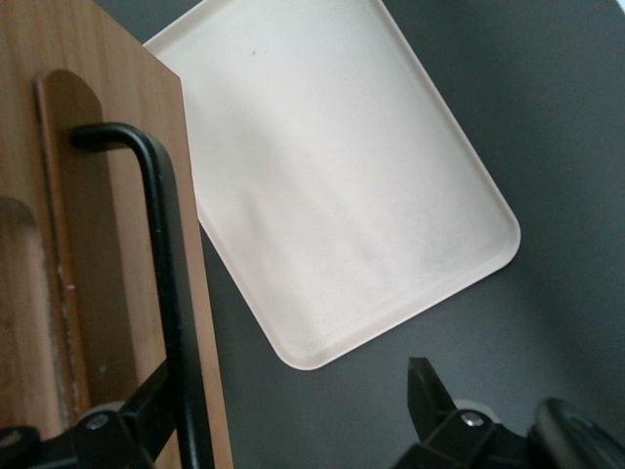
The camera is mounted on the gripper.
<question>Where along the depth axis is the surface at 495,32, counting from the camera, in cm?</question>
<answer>Roughly 35.9 cm.</answer>
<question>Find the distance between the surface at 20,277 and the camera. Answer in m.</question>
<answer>Roughly 0.116 m.</answer>
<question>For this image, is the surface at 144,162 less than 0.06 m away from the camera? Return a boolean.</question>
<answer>False</answer>
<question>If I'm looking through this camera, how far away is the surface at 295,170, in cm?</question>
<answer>Roughly 38.9 cm.</answer>
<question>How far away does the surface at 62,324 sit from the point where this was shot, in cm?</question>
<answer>Roughly 12.2 cm.</answer>
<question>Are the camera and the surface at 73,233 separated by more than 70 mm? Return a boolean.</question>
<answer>True</answer>
